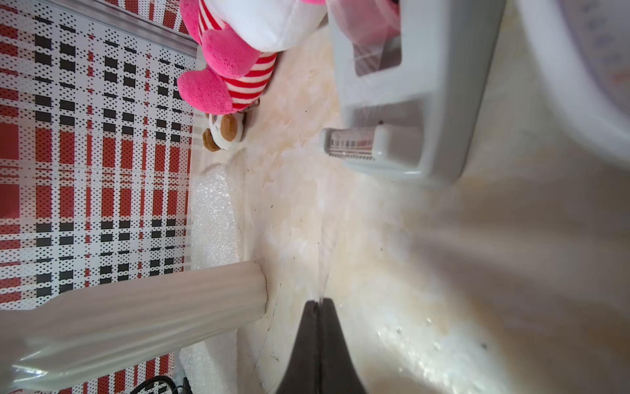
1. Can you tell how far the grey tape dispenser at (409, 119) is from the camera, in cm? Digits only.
8.1
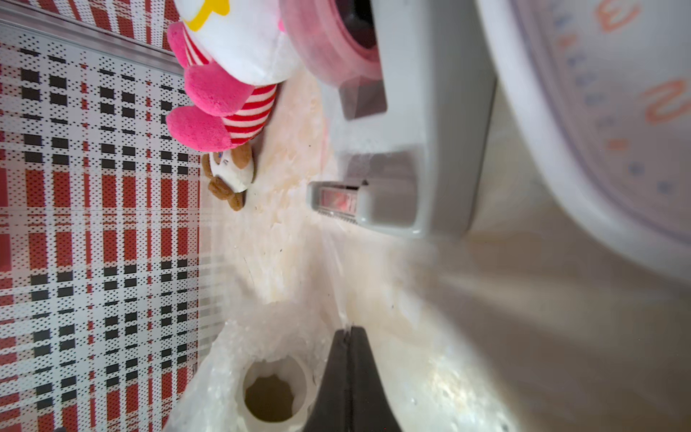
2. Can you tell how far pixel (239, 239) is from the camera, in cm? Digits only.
32.7
